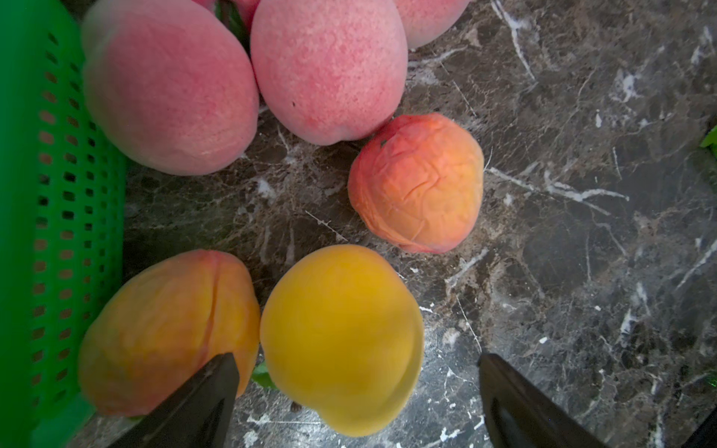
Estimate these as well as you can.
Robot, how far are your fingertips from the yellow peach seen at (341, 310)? The gap is 20 mm.
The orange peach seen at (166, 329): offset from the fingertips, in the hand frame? You'd move 75 mm left, 9 mm up and 8 mm forward.
